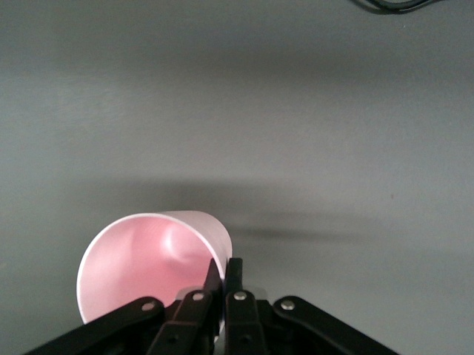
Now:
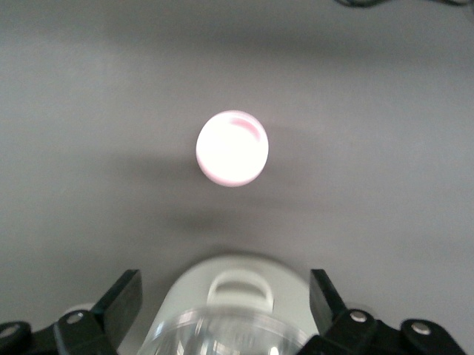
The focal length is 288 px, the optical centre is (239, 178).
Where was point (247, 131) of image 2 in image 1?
moved
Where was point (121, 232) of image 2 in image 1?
[80, 322]
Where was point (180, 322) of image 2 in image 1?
out of view
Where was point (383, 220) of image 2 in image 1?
[444, 300]
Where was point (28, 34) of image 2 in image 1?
out of view
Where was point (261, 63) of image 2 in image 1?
[262, 92]
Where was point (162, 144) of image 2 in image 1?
[133, 203]
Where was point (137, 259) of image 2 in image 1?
out of view
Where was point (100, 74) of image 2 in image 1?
[49, 113]
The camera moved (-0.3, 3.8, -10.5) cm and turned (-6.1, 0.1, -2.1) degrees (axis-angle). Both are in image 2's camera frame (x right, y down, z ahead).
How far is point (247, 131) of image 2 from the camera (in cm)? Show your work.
Same point in image 1: it moved, so can't triangulate
Depth by eye ≈ 32.2 cm
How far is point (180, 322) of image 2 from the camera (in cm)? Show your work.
Same point in image 1: out of view, so can't triangulate
Depth by eye ≈ 30.3 cm
